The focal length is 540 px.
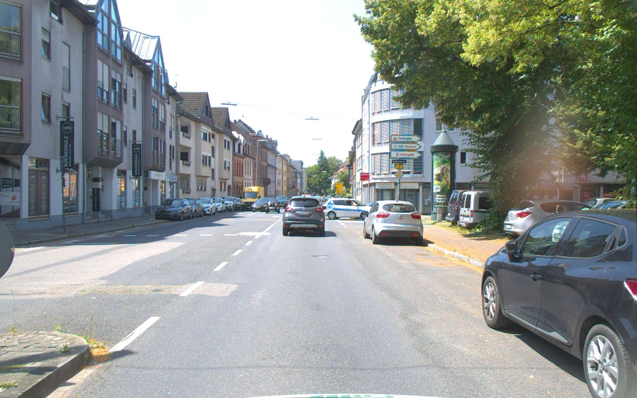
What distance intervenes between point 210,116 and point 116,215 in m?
31.8

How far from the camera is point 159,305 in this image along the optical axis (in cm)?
768

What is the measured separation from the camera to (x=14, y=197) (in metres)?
22.4

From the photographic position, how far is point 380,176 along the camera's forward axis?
4956 centimetres

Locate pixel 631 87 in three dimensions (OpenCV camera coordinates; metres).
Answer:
(7.09, -2.39, 12.33)

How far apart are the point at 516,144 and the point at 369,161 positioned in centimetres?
3370

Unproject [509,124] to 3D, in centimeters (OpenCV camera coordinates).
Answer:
(680, -250, 1958)

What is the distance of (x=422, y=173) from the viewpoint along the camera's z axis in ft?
155

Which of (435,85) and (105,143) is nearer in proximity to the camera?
(435,85)

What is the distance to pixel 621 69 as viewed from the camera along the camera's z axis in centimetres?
1273

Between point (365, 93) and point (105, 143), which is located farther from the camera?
point (365, 93)

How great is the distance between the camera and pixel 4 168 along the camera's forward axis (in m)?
22.3

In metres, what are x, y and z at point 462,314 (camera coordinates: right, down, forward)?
(1.86, 1.52, 7.21)

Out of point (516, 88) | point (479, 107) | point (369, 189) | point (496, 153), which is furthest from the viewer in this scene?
point (369, 189)

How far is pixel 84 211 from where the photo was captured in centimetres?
2900

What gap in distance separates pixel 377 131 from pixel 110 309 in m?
43.8

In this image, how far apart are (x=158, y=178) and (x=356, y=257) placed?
3286 cm

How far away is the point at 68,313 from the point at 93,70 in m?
25.3

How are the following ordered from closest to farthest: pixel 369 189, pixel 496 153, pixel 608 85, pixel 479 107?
1. pixel 608 85
2. pixel 496 153
3. pixel 479 107
4. pixel 369 189

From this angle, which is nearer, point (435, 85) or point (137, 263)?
point (137, 263)

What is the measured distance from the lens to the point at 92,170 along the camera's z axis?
3356 cm

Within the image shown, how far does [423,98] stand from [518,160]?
13.7ft

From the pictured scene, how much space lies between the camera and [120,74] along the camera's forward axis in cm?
3365
